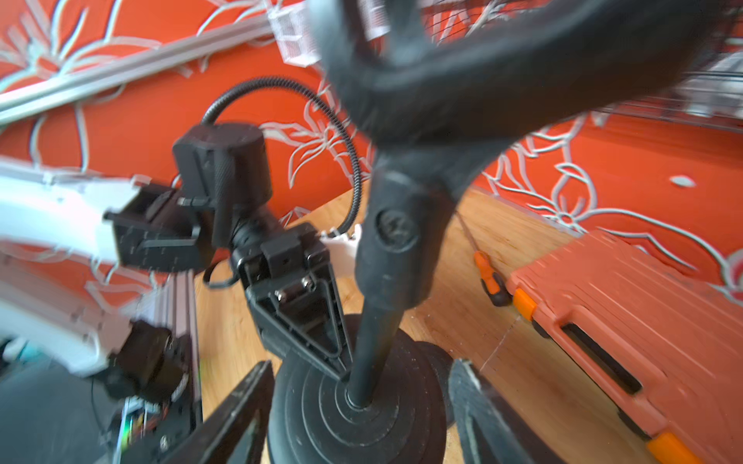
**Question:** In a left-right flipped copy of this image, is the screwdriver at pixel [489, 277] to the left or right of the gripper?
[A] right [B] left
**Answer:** B

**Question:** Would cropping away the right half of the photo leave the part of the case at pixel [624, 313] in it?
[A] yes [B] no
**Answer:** B

